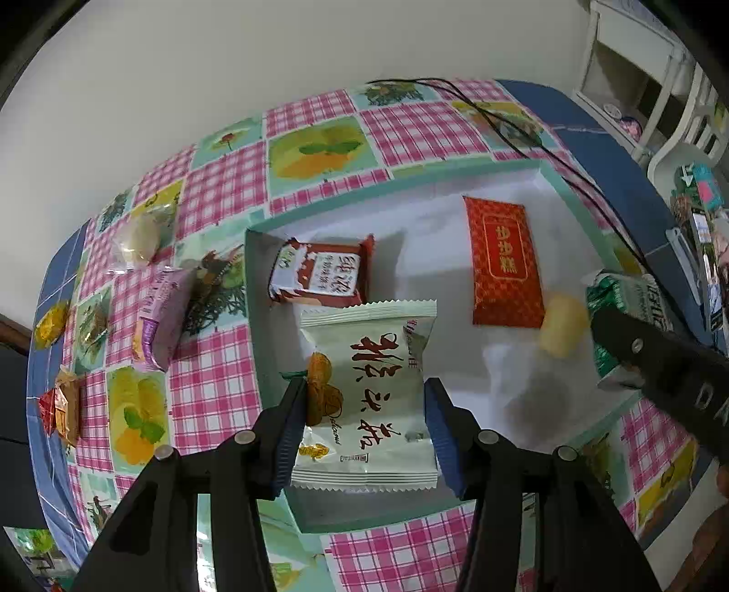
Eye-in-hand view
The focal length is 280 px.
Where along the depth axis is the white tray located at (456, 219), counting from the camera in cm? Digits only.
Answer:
22
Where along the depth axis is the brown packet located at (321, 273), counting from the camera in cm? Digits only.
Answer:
19
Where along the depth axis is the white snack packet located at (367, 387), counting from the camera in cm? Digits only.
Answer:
11
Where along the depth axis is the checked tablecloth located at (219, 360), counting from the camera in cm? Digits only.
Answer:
21
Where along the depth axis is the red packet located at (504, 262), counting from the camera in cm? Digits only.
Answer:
19
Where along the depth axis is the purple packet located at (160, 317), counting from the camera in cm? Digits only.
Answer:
19
